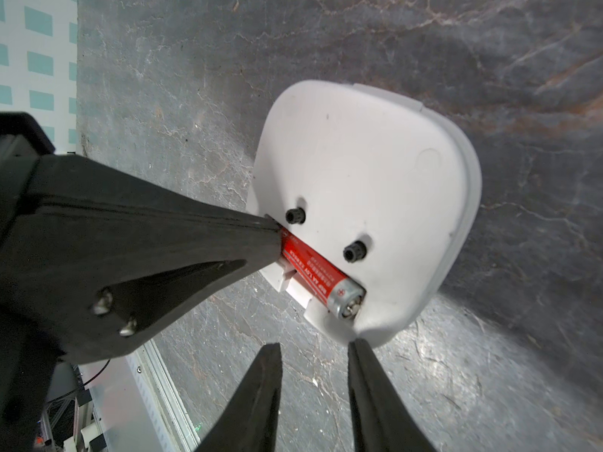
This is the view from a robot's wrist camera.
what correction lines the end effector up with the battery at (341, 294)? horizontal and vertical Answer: Right: 0.9 centimetres, up: 2.1 centimetres
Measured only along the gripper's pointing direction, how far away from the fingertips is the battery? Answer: About 1.1 centimetres
